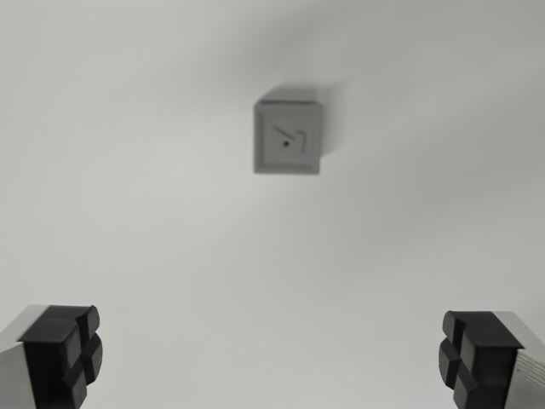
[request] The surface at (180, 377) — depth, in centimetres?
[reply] Roughly 47.5 centimetres from the viewpoint.
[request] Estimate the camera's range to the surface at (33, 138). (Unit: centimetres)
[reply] Roughly 39.9 centimetres.
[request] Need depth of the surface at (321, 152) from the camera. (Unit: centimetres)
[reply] It's 39.7 centimetres away.
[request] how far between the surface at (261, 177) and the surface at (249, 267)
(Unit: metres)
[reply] I'd say 0.094 metres.
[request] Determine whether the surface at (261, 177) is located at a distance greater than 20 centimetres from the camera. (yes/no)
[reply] yes
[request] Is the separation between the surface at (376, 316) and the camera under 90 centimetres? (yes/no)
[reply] yes
